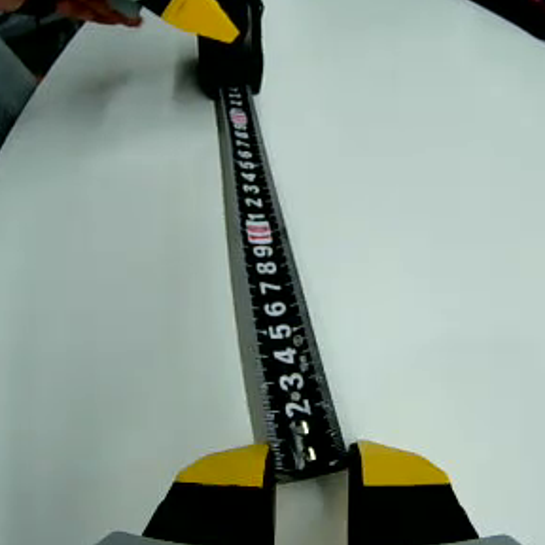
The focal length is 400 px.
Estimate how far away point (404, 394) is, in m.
0.14
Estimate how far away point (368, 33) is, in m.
0.34
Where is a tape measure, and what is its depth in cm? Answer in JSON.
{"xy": [290, 388], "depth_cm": 12.2}
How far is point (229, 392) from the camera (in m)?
0.14
